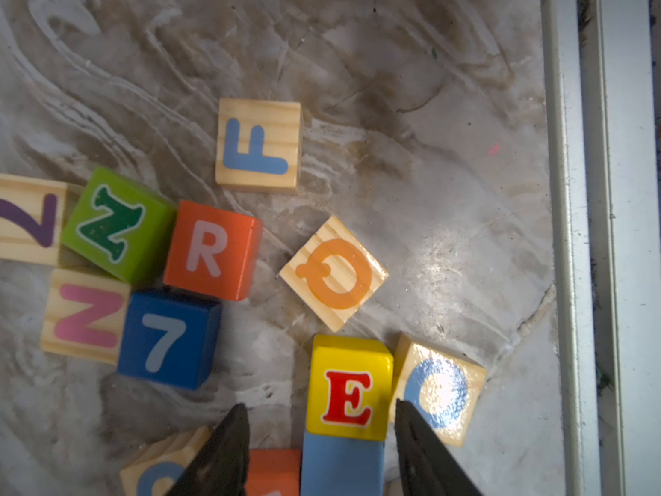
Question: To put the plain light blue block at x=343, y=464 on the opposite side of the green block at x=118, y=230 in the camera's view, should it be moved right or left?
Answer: left

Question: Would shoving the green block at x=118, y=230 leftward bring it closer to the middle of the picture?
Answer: no

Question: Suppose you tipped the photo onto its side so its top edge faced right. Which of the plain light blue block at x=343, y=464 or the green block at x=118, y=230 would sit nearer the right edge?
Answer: the green block

